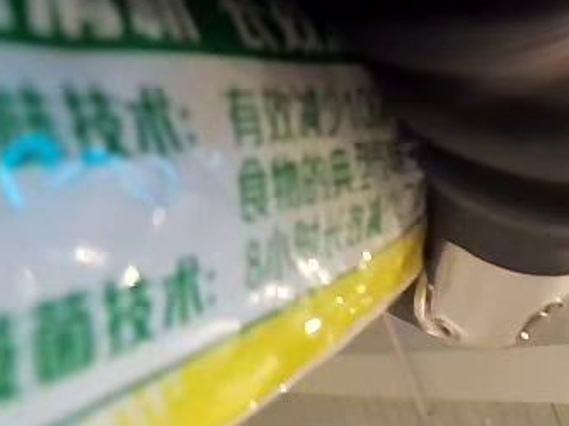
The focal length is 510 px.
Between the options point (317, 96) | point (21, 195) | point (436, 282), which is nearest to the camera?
point (21, 195)

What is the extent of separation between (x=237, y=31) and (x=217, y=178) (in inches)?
0.71

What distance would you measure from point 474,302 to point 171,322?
67mm

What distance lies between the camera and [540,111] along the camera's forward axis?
66 millimetres

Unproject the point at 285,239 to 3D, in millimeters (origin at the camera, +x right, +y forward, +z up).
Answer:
(0, 70, -3)

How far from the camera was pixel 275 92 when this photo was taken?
0.065m

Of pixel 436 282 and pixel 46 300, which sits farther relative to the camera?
pixel 436 282

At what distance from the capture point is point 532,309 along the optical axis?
101mm

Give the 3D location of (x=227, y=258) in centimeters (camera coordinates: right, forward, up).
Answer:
(-0.7, 6.3, -0.5)

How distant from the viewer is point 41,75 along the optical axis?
0.152ft

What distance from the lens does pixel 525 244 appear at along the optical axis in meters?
0.090

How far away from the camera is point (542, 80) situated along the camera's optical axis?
6.2 centimetres

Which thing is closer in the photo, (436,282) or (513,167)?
(513,167)

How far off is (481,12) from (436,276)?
55mm

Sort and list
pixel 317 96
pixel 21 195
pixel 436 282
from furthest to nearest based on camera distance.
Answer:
pixel 436 282, pixel 317 96, pixel 21 195

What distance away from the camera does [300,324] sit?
0.075 meters

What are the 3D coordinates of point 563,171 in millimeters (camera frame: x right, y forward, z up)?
(36, 70, 6)

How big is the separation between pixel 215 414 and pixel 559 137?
56 millimetres

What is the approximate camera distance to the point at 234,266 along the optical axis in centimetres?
6.3

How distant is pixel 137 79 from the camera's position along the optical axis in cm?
5.3

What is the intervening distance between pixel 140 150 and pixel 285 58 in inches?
0.93

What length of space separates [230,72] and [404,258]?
47 mm

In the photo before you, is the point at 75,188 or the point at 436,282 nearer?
the point at 75,188
